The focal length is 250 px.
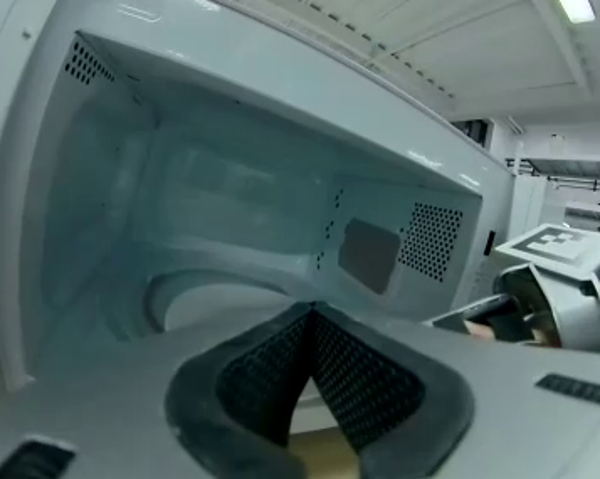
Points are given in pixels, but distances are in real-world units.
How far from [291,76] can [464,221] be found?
0.609 feet

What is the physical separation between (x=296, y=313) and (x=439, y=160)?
0.131 m

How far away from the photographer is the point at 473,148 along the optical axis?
0.154 metres

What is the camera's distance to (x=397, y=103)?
0.123 metres

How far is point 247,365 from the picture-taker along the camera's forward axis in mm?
77

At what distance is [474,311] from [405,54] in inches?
123.03

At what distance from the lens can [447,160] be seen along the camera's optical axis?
0.495 ft

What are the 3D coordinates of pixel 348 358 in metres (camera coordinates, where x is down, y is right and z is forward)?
(0.043, 0.017, 0.089)

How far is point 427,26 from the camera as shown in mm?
1626

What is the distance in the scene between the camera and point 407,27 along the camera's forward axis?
1.750 m

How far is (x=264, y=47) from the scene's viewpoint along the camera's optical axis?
9.3 centimetres

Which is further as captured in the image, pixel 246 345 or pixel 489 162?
pixel 489 162

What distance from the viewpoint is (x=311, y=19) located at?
1913 millimetres

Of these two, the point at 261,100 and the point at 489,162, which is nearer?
the point at 261,100

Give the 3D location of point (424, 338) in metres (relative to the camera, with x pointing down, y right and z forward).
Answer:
(0.035, 0.041, 0.080)

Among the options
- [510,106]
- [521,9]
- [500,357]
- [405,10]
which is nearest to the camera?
[500,357]

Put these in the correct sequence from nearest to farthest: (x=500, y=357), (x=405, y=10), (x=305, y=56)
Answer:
(x=500, y=357) < (x=305, y=56) < (x=405, y=10)

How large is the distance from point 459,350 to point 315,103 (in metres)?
0.118

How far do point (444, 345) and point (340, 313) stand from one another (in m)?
0.041

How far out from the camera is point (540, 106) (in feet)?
6.271

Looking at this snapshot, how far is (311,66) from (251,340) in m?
0.119

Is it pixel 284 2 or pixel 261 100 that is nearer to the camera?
pixel 261 100

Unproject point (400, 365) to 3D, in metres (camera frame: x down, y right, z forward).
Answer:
(0.037, 0.028, 0.069)
